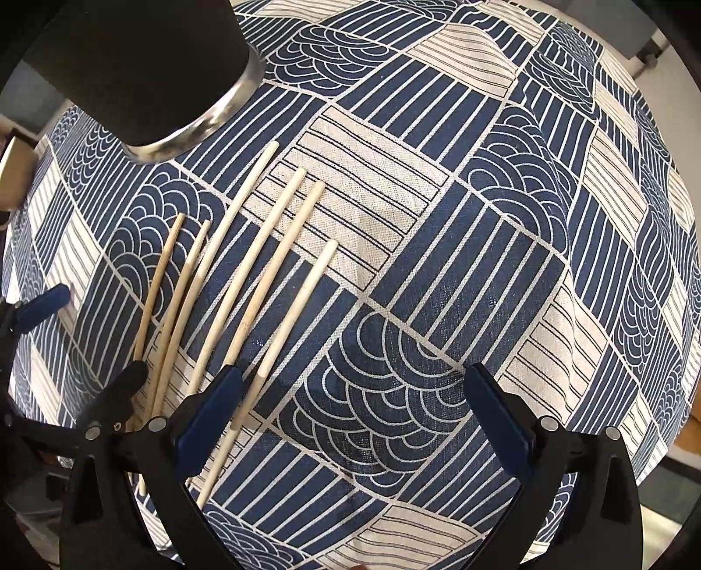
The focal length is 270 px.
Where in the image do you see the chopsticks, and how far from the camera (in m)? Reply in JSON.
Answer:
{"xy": [273, 267], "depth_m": 0.115}

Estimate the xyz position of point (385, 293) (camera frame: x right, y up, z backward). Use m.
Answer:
(0.015, 0.000, -0.114)

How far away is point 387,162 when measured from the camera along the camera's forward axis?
11.7cm

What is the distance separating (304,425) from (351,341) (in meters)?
0.045

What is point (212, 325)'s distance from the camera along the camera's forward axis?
11.3cm

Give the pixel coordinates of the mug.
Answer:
(13,175)

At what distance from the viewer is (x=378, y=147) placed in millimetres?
117

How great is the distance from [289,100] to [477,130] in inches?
4.17

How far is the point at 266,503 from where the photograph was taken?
108mm

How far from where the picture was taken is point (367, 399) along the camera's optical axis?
0.112 metres

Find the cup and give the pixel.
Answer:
(131, 65)

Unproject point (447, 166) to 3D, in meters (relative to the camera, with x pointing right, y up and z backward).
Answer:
(0.048, 0.062, -0.117)

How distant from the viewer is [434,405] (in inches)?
4.37

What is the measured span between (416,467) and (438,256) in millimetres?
102

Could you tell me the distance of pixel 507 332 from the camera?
11.2 centimetres

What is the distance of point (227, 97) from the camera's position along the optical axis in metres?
0.111

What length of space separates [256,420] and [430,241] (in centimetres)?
11.5
